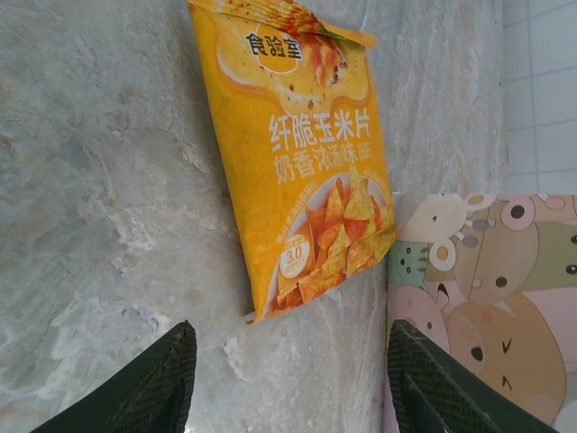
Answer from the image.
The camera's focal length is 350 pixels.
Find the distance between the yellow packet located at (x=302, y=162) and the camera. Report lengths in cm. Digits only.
16.8
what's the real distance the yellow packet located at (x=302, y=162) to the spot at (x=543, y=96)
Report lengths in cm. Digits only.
54.1
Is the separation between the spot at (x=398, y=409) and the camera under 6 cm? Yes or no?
no
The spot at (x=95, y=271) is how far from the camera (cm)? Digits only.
12.3
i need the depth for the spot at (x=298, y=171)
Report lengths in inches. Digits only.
6.5
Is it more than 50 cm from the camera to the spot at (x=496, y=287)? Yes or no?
no
